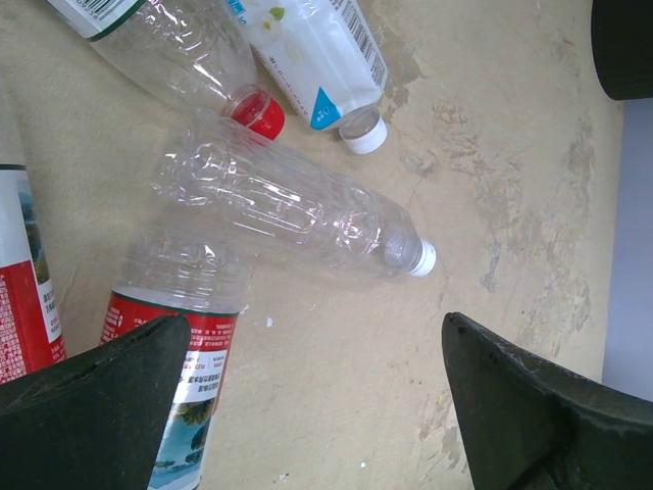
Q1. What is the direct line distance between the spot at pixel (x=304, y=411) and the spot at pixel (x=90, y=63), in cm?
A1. 26.1 cm

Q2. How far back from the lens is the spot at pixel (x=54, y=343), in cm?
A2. 18.1 cm

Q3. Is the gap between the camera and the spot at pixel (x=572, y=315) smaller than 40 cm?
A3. No

